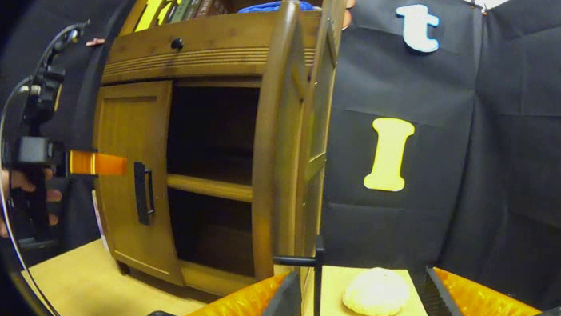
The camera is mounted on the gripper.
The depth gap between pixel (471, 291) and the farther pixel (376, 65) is 0.810 m.
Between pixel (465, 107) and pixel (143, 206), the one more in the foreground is pixel (143, 206).
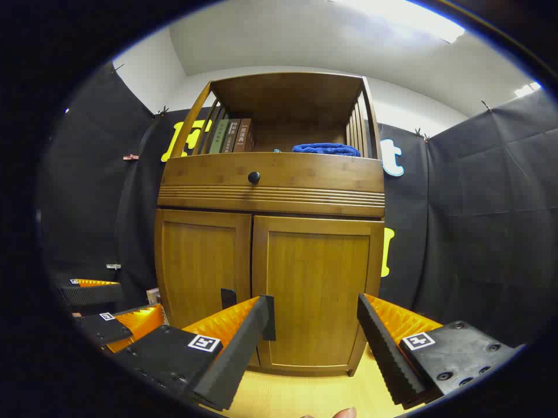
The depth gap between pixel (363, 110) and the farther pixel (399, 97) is 0.574 m.
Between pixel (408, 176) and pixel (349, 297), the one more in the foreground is pixel (349, 297).
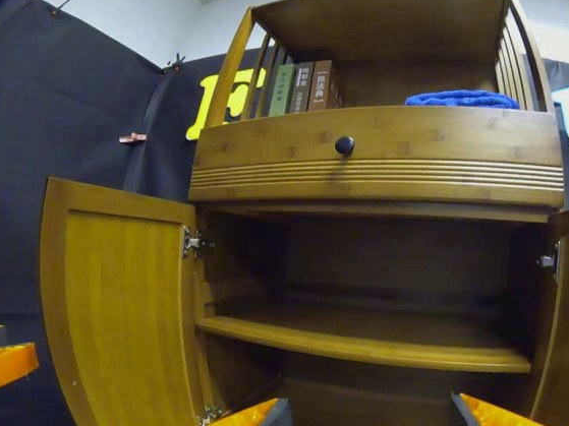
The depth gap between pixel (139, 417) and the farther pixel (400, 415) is 0.205 m.
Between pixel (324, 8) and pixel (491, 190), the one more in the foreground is pixel (491, 190).
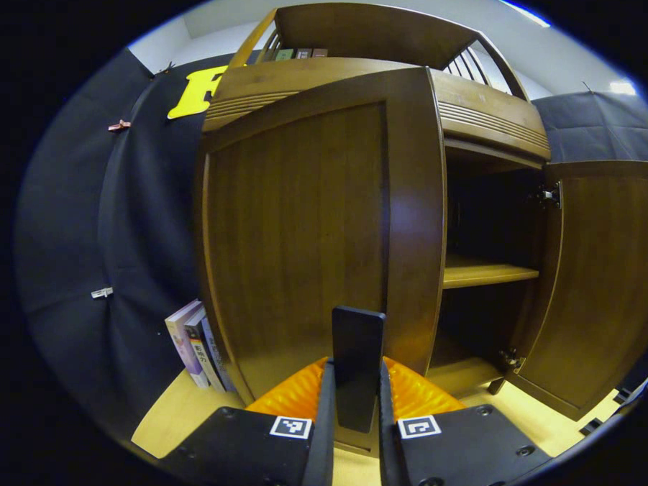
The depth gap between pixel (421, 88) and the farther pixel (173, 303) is 0.602 m.
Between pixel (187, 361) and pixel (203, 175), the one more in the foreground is pixel (203, 175).
